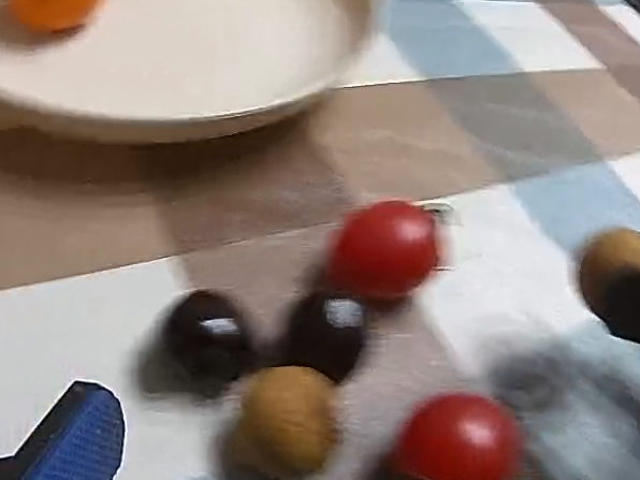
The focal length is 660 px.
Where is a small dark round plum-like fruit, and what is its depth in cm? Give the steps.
Pixel: (325, 337)
Endpoints: (288, 318), (365, 346)
Size in pixels = √((365 − 288)² + (346 − 318)²) = 82 px
Actual size ≈ 2.3 cm
Distance from the camera = focal length × actual size / size in pixels = 660 × 2.3 / 82 = 18.5 cm
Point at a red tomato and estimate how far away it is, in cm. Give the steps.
Pixel: (386, 249)
Endpoints: (330, 251), (439, 251)
Size in pixels = 439 − 330 = 109 px
Actual size ≈ 3.5 cm
Distance from the camera = focal length × actual size / size in pixels = 660 × 3.5 / 109 = 21.2 cm
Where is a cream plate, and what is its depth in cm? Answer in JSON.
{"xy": [188, 51], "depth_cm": 26.9}
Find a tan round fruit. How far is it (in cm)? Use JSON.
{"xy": [617, 249], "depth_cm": 17.6}
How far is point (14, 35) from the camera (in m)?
0.244
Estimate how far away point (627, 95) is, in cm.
38.9
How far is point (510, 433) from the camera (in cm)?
16.9
